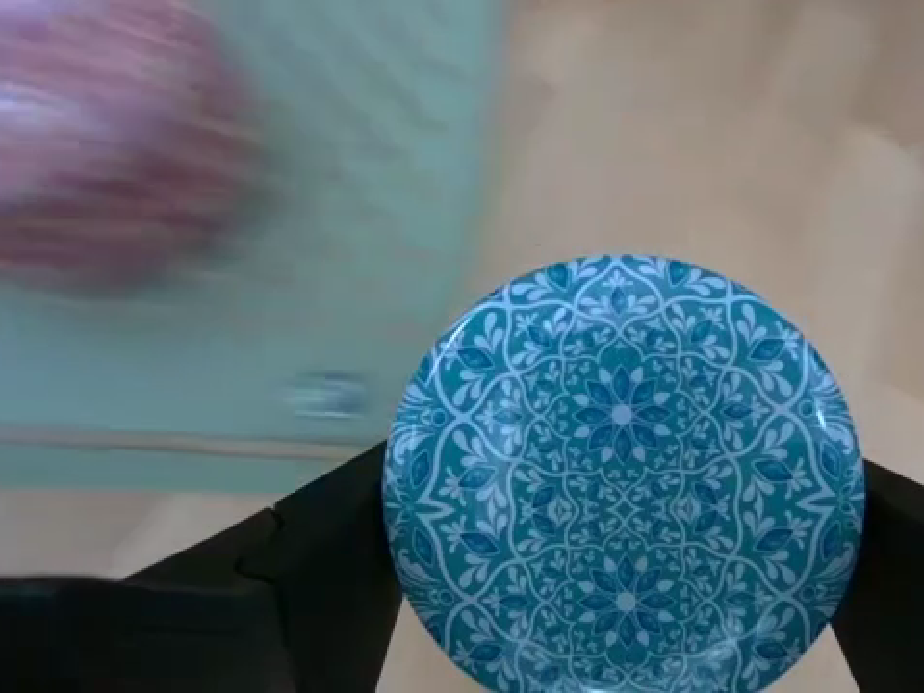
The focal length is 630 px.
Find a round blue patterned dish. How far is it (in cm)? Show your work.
Location: (624, 487)
Edge pixels: (385, 474), (863, 474)
Apparent span = 863 − 385 = 478 px
True span ≈ 6.2 cm
Depth = focal length × true span ÷ apparent span = 630 × 6.2 ÷ 478 = 8.2 cm
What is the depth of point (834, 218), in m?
0.314
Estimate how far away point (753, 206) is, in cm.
31.1
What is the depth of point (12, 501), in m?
0.231
